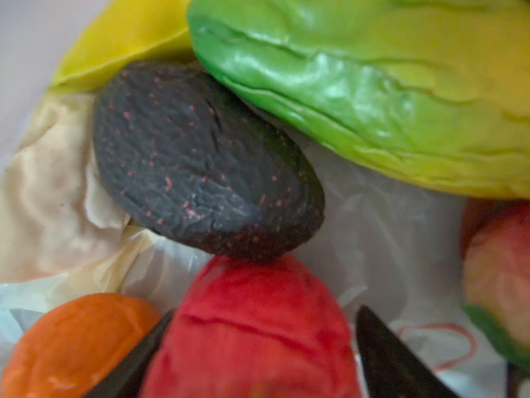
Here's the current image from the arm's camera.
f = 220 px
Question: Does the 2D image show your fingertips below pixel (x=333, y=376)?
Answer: no

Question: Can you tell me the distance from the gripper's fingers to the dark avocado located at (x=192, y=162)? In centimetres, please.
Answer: 6.8 centimeters

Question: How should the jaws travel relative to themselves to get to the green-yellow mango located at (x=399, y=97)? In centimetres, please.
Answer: 3.2 centimeters right, 8.3 centimeters up, 0.7 centimeters back

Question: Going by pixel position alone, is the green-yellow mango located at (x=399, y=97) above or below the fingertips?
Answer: above

